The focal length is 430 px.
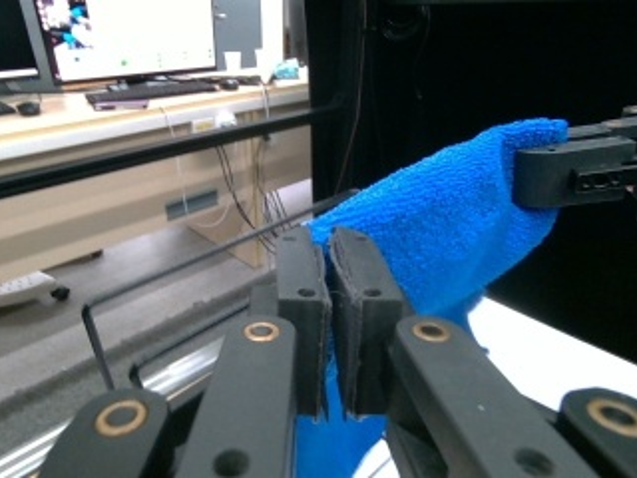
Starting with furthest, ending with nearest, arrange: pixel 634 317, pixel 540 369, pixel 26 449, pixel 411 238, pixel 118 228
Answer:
pixel 118 228 > pixel 634 317 > pixel 26 449 > pixel 540 369 > pixel 411 238

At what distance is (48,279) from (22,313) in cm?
15.7

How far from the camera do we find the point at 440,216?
153mm

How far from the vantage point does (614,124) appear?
0.193 meters

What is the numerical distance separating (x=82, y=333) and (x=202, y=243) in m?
0.702

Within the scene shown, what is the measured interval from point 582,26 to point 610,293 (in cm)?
66.5

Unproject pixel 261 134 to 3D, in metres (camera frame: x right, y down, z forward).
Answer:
(-0.162, -0.294, 1.207)

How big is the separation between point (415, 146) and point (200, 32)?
0.919 m

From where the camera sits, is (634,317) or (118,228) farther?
(118,228)

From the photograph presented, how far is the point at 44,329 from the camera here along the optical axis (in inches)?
56.62

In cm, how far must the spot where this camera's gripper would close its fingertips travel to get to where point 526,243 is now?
11.8

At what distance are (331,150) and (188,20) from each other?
0.740 meters

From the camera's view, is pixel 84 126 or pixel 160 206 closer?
pixel 84 126

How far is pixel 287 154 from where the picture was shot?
1710 mm

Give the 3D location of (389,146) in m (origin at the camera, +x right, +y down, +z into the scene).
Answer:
(0.241, -0.322, 1.532)

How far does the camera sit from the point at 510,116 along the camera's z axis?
1260 millimetres

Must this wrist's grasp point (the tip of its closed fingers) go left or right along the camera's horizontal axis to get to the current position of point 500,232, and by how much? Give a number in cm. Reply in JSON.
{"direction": "right", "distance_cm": 7.2}

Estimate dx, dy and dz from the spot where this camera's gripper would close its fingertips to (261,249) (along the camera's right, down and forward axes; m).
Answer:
(-0.242, 0.039, 1.705)

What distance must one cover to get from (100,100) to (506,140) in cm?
140.7

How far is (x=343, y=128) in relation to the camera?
143.7cm

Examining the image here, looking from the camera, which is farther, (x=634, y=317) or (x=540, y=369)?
(x=634, y=317)

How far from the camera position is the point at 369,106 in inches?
56.22

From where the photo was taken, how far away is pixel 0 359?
4.263ft

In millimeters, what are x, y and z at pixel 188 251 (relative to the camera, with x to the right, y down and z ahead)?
(-599, 59, 1933)

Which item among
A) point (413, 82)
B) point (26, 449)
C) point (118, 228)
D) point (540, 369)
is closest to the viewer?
point (540, 369)

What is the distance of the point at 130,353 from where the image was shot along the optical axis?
4.454 feet

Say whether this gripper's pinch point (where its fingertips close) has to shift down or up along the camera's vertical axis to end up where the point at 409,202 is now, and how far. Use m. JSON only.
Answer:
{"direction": "up", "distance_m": 0.019}
